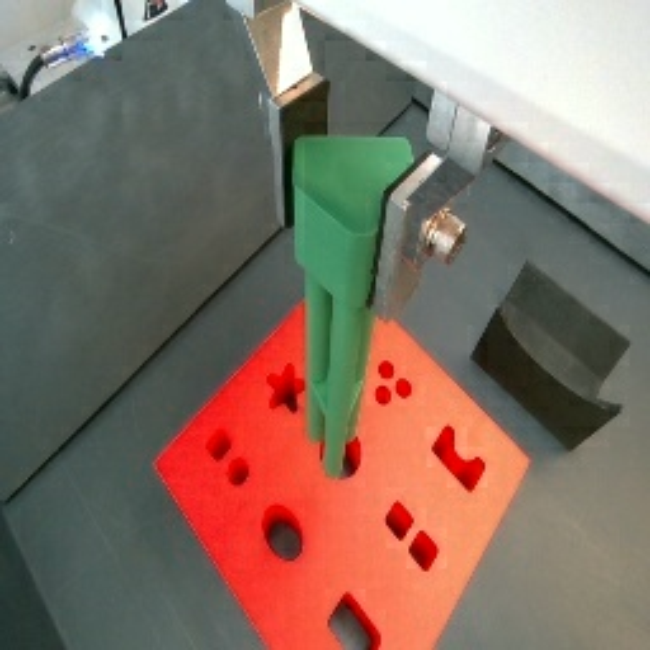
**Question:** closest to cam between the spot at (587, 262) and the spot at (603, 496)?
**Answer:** The spot at (603, 496).

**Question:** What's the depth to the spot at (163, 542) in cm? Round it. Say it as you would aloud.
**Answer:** Thirty-five centimetres.

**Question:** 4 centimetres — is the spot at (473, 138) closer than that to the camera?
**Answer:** No.

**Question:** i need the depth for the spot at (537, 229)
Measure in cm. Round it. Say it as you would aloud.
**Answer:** Fifty-two centimetres.

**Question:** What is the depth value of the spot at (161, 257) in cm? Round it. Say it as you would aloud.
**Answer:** Forty-one centimetres.

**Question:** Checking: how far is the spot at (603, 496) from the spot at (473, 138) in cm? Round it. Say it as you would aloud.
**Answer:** Forty centimetres.

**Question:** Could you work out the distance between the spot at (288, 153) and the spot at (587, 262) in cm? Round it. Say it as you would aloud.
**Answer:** Fifty centimetres.

